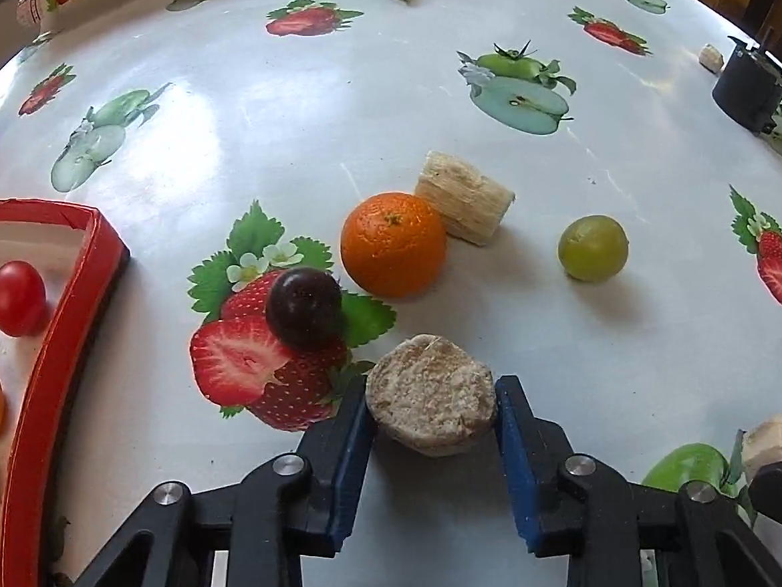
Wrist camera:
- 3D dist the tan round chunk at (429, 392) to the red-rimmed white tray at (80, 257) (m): 0.131
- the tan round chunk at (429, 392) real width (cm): 3.3
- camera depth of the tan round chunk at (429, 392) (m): 0.105
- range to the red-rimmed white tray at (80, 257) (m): 0.108
